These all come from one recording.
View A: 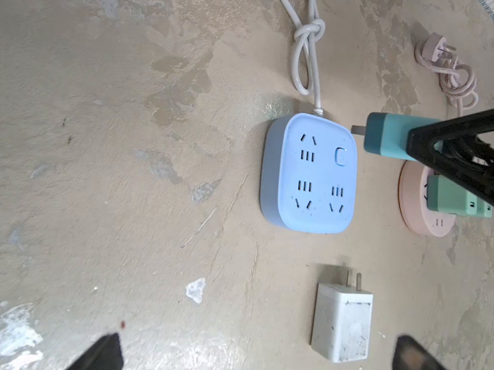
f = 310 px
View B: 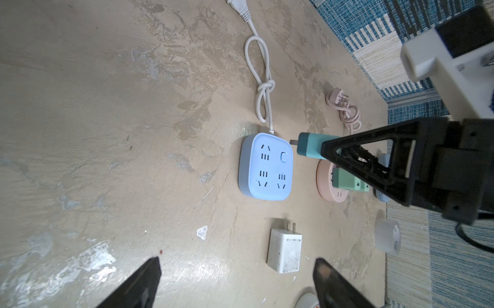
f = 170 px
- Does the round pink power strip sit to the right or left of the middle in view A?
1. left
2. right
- 2. right
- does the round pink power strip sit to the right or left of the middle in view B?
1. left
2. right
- 2. right
